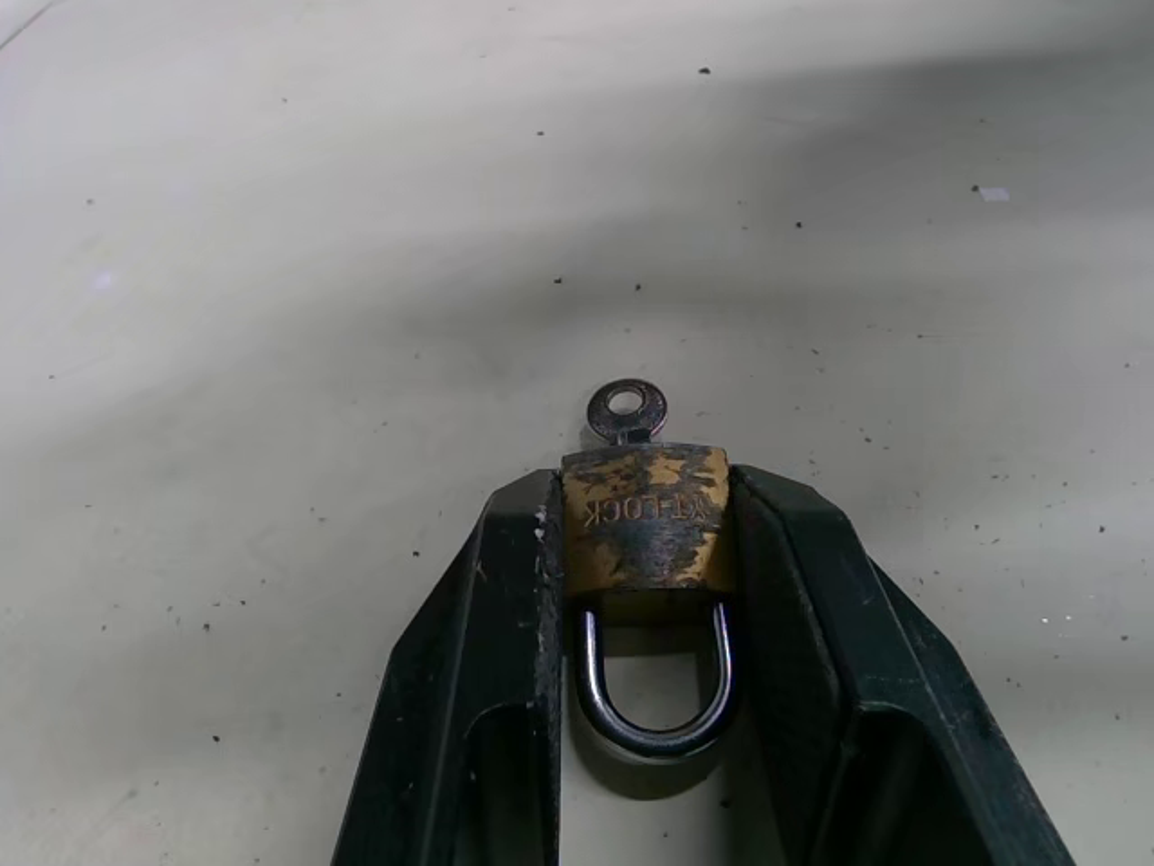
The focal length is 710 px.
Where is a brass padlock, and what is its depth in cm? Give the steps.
Position in the image: (646, 504)
Endpoints: (567, 572), (731, 566)
Span in the image = √((731 − 567)² + (572 − 566)²) = 164 px
Actual span ≈ 2.0 cm
Depth = focal length × actual span / span in the image = 710 × 2.0 / 164 = 8.7 cm
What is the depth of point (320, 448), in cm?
11.3
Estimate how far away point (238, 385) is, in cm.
12.2
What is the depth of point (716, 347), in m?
0.117
